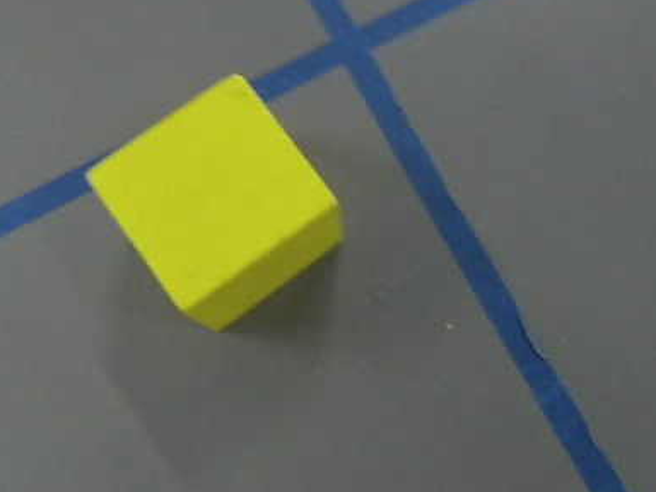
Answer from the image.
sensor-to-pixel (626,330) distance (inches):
10.0
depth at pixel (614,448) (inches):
9.7
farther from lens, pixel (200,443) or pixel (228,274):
pixel (200,443)
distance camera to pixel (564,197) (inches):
10.4
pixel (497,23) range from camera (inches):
10.8
